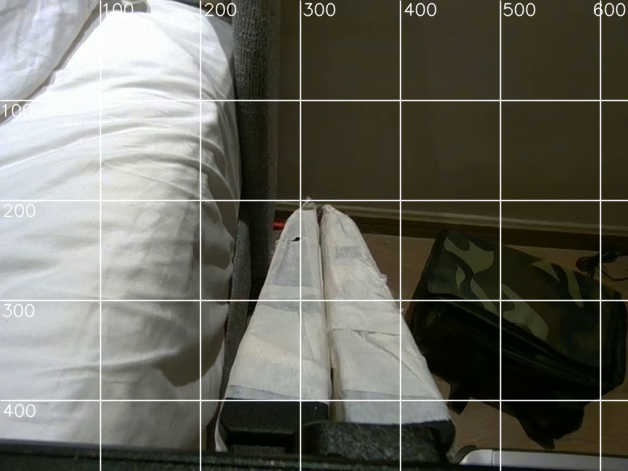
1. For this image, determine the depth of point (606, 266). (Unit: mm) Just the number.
1086
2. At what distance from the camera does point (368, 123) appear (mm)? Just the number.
863
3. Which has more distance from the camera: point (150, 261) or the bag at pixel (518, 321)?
bag at pixel (518, 321)
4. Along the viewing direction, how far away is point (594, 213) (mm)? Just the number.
1047
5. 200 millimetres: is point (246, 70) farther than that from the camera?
yes
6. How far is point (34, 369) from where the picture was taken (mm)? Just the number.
209
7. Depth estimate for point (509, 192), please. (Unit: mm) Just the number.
1000
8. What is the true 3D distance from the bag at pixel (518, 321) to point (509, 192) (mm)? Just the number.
362
